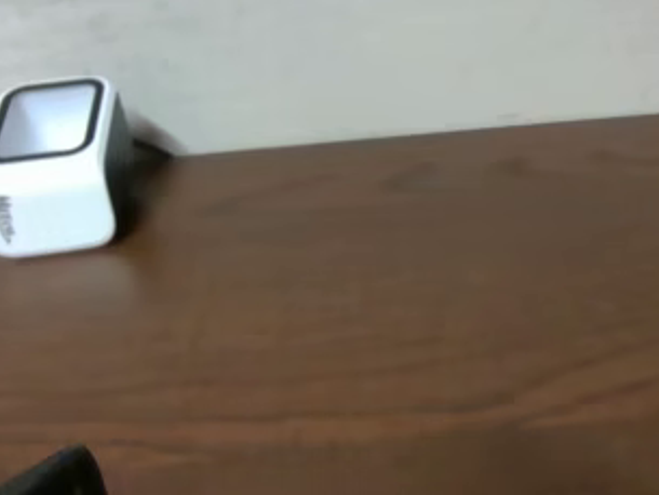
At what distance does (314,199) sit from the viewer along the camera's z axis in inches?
20.58

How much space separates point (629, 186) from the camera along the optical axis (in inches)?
18.68

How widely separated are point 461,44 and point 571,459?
37.2 centimetres

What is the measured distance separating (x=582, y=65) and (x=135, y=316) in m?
0.394

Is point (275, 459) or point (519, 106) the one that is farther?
point (519, 106)

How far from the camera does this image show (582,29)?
1.774 feet

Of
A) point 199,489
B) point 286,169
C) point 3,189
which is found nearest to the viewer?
point 199,489

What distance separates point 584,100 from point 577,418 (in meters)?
0.352

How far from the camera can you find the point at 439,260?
1.411 ft

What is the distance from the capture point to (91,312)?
44.1cm

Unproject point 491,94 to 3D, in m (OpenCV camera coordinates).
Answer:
(0.137, -0.129, 0.576)

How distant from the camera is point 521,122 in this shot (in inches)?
23.08

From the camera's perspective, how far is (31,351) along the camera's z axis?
0.418m

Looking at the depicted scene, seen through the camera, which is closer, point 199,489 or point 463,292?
point 199,489

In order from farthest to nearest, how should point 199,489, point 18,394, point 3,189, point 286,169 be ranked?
1. point 286,169
2. point 3,189
3. point 18,394
4. point 199,489

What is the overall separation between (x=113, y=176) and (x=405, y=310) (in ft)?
0.765

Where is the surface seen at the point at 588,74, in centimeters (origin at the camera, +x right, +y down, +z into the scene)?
(21.7, -14.5, 56.0)

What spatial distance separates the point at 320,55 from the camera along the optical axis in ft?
1.876

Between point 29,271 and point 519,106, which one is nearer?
point 29,271

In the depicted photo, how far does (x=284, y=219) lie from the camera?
1.661ft

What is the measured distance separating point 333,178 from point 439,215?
10.7cm

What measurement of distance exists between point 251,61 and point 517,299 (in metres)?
0.312

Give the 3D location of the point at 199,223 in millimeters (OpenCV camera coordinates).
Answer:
(-89, -17, 518)
